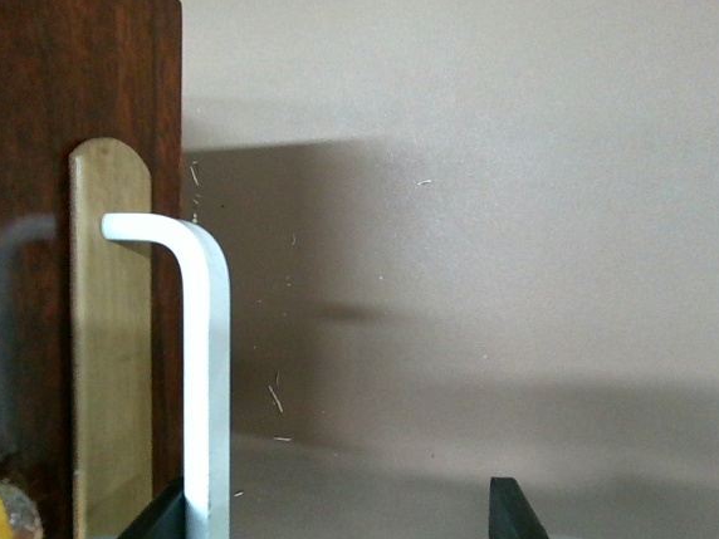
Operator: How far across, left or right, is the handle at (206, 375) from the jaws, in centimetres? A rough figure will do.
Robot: Left: 3 centimetres.
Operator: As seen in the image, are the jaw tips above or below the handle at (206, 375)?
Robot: Below.
